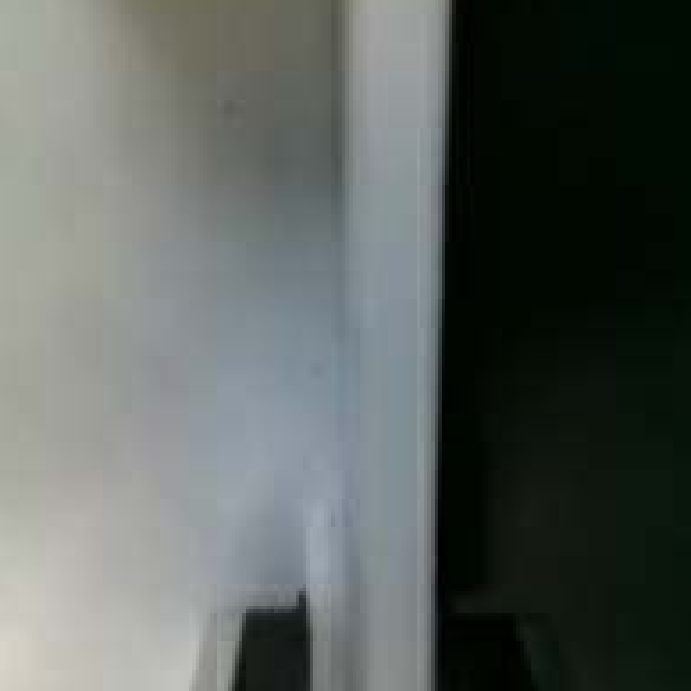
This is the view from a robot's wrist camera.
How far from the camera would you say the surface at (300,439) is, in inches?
Depth: 3.1 in.
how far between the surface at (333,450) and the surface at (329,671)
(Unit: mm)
It's about 16 mm.
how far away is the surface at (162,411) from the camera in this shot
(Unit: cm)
Looks like 8.0 cm.
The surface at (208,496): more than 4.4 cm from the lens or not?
yep
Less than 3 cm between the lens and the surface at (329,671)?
nope
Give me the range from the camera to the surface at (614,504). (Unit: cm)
The surface at (614,504) sits about 7.2 cm away.
